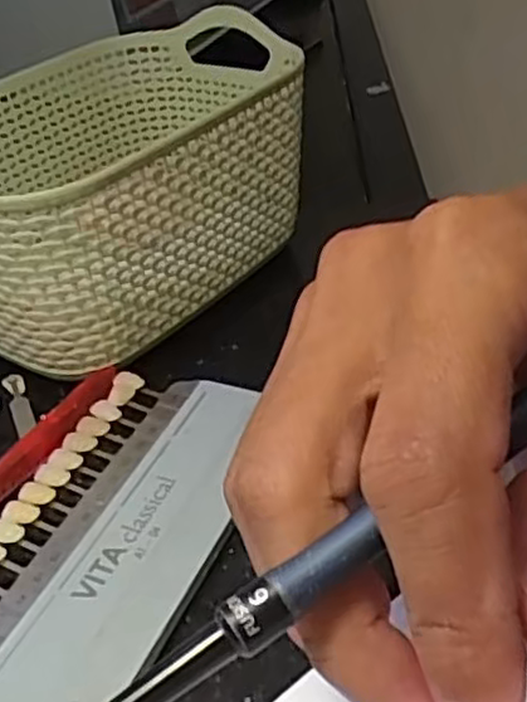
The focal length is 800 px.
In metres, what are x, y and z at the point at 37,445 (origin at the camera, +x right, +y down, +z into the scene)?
(-0.077, 0.032, 0.265)

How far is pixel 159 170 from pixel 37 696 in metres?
0.169

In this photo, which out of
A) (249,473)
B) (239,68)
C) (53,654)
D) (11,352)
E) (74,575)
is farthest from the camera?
(239,68)

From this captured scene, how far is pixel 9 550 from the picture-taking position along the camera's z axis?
23.2 centimetres

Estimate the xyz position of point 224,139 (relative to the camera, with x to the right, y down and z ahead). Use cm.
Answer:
(-1.5, -7.7, 29.7)

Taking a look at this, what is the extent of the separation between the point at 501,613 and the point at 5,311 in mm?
218

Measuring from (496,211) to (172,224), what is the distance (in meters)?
0.169

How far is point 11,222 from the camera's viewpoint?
0.822 ft

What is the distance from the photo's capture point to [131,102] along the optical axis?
0.401m

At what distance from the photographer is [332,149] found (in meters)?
0.752

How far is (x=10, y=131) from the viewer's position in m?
0.355

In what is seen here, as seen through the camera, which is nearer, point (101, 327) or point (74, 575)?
point (74, 575)

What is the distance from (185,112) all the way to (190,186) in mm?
127

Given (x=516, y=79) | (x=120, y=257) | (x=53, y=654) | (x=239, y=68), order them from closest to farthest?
(x=53, y=654)
(x=120, y=257)
(x=239, y=68)
(x=516, y=79)

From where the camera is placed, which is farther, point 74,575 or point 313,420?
point 74,575

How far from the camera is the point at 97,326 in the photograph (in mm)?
283

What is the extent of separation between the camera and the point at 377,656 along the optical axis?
0.429 feet

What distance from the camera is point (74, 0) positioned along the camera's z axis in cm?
65.3

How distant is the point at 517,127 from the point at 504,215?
1.085 metres

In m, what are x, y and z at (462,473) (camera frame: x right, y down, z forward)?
(0.028, 0.017, 0.115)

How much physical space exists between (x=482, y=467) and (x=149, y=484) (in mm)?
151

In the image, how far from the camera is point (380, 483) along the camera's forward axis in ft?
0.390

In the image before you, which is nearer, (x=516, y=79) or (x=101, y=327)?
(x=101, y=327)
